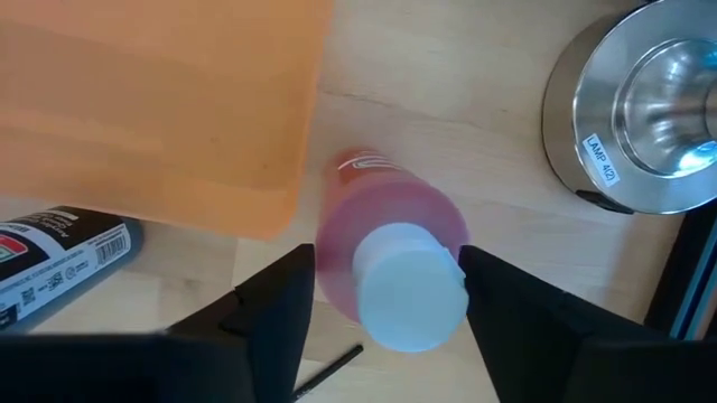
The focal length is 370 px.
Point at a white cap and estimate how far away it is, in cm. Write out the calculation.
Position in the image: (411, 296)
Endpoints: (356, 294), (463, 279)
Apparent span = sqrt((463 - 356)**2 + (294 - 279)**2) = 108 px
Actual span ~ 2.6 cm
Depth = focal length * actual span / apparent span = 370 * 2.6 / 108 = 8.9 cm
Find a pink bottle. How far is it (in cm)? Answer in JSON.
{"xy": [389, 214], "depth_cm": 10.6}
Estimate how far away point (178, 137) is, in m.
0.23
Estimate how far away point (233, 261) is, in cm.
24.9
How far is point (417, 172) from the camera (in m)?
0.25
